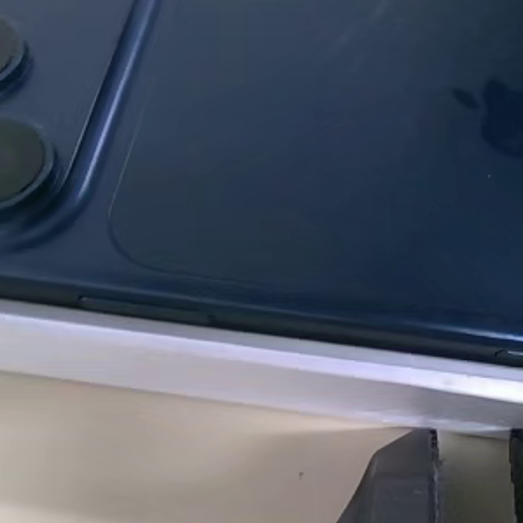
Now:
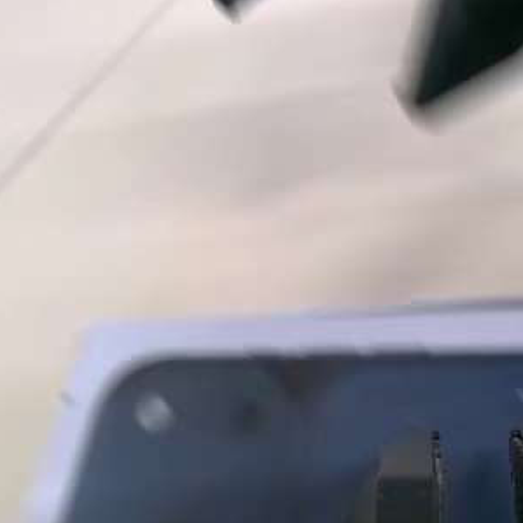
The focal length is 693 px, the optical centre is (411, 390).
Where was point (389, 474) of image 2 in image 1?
on the gripper
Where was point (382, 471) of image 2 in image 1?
on the gripper
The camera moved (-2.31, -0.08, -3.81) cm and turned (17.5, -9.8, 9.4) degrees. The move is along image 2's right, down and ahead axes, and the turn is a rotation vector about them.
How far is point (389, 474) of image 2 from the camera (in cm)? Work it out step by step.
In image 1: it moves with the camera, so can't triangulate
Estimated depth ≈ 7.8 cm
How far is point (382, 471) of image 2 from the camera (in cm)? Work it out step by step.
In image 1: it moves with the camera, so can't triangulate
Estimated depth ≈ 7.9 cm
